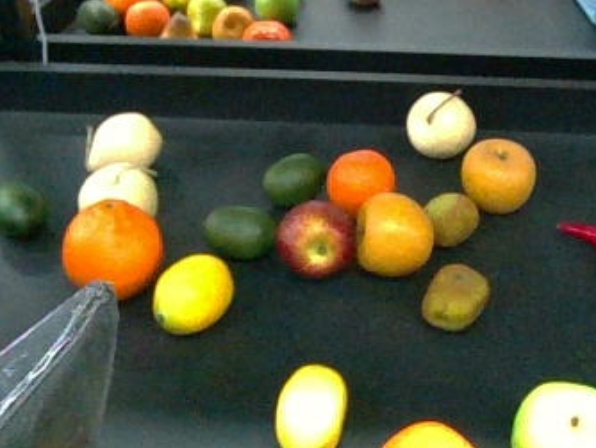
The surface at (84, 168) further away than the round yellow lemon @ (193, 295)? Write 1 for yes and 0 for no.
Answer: 1
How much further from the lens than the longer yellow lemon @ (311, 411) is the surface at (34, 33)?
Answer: Close to 52.2 cm.
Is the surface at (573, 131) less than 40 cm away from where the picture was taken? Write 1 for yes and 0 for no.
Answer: 0
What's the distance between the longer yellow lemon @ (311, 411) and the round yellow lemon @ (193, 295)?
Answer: I get 16.6 cm.
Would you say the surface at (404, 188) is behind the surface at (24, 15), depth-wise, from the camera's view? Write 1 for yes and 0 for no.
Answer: 0
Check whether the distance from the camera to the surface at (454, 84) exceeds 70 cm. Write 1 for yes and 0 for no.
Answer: 1
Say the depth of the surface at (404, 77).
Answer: It's 99.2 cm away.
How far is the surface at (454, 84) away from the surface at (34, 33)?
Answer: I get 64.5 cm.
